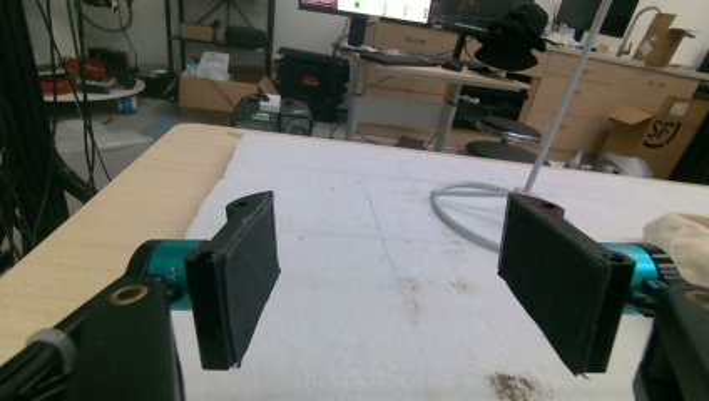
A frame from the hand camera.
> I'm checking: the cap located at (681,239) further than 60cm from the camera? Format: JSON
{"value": false}
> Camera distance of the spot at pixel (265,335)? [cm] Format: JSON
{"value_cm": 18.3}
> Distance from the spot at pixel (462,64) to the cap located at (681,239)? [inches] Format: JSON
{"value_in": 66.0}
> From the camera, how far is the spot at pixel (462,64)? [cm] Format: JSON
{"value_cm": 177.1}
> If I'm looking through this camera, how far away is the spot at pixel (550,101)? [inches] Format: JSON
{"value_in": 109.9}
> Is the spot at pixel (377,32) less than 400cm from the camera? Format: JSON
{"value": true}
